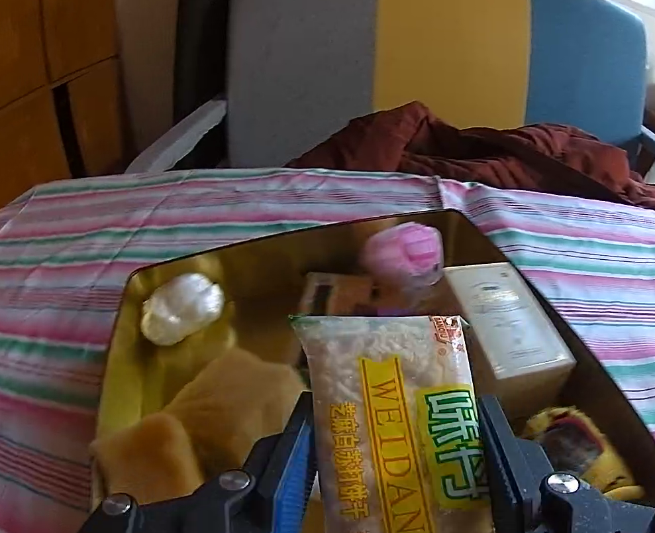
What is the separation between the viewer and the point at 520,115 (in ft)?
2.914

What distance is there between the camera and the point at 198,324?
0.297m

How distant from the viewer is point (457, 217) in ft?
1.070

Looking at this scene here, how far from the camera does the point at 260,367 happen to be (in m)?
0.231

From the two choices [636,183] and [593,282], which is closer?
[593,282]

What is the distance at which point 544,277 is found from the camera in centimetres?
33.4

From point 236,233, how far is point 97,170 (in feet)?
3.213

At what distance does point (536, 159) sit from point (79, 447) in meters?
0.664

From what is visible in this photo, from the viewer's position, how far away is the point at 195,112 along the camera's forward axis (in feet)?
3.054

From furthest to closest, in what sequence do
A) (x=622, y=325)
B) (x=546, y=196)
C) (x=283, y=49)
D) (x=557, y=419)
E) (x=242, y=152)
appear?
1. (x=242, y=152)
2. (x=283, y=49)
3. (x=546, y=196)
4. (x=622, y=325)
5. (x=557, y=419)

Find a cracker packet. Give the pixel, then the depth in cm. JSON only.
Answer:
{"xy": [399, 468], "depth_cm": 9.0}

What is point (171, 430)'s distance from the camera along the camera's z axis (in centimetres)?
17.7

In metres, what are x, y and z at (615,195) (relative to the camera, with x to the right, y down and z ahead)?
(0.432, -0.118, 0.502)

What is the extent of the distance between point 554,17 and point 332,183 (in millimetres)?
818

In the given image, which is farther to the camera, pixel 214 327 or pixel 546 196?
pixel 546 196

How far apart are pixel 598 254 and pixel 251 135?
2.882 ft

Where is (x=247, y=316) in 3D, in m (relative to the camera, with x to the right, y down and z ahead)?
(-0.065, 0.039, 0.321)

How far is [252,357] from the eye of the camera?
0.241 meters
